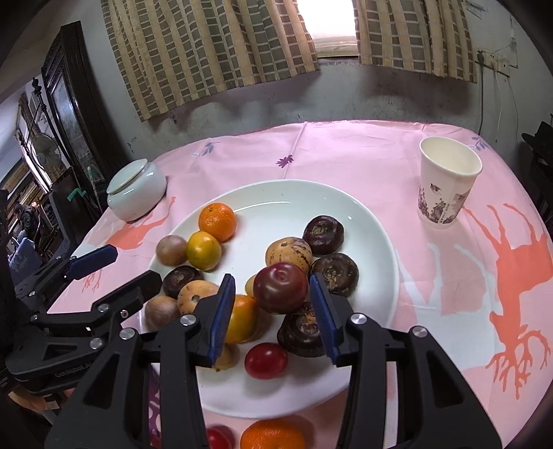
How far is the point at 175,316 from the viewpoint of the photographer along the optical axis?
0.165 meters

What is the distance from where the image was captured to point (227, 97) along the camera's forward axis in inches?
31.70

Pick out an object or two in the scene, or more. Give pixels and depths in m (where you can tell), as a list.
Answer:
- mandarin (218, 221): 0.231 m
- printed paper cup (448, 183): 0.140 m
- red fruit (218, 437)
- white lidded jar (137, 190): 0.328 m
- white plate (277, 214): 0.252 m
- dark red plum (280, 292): 0.140 m

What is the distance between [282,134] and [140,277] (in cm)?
38.2

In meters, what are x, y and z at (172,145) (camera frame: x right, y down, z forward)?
(-0.569, -0.454, 1.045)

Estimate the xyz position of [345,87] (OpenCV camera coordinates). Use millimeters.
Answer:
(277, -534, 660)

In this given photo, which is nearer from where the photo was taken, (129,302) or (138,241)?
(129,302)

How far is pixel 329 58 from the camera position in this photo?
0.589 metres

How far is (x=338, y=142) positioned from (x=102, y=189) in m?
1.571

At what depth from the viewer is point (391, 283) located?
14.1 centimetres

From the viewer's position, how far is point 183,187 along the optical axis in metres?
0.372

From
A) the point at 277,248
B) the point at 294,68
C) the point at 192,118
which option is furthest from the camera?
the point at 192,118

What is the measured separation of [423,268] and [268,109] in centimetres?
86.2

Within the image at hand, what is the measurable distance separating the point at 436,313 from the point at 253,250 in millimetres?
196

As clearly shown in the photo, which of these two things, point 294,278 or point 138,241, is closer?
point 294,278

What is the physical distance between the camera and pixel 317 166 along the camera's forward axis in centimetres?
30.3

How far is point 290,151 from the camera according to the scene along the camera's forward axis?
35.0 centimetres

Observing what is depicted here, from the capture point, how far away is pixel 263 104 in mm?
805
